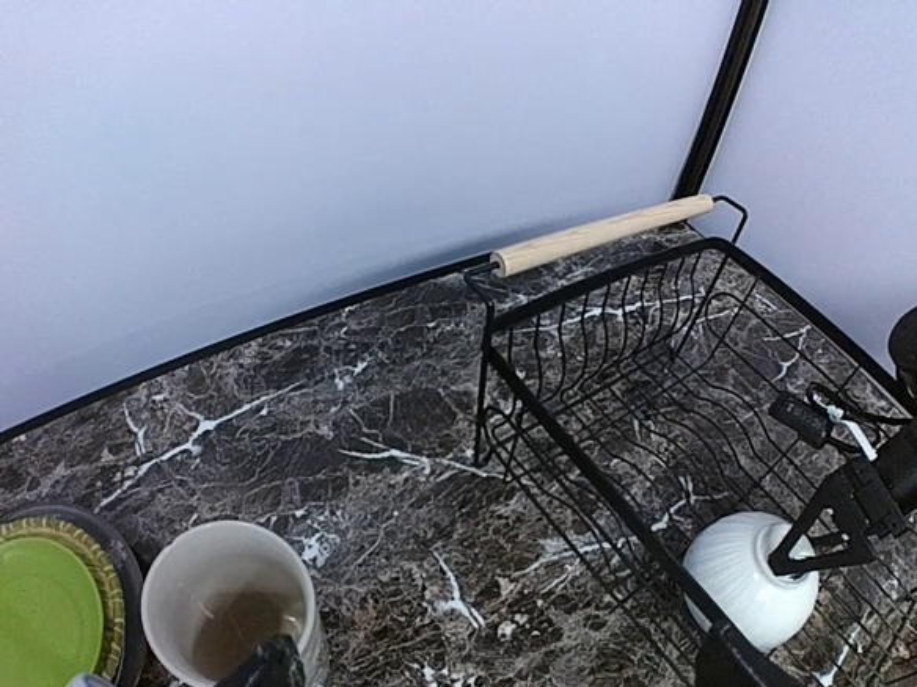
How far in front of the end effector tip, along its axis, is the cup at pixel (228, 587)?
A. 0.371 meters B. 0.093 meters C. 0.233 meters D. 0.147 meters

D

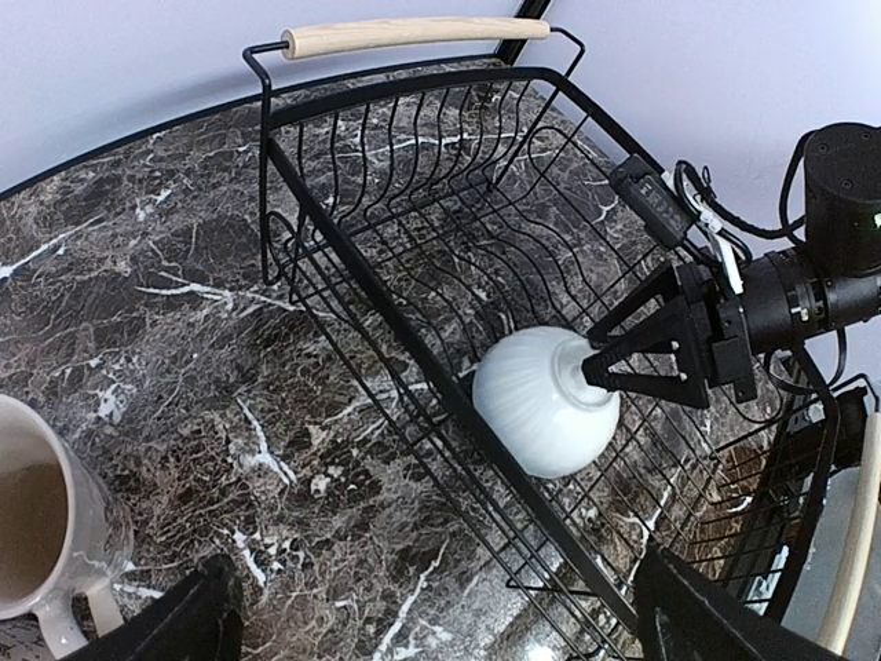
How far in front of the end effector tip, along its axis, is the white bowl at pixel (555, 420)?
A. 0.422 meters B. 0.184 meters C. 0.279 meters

B

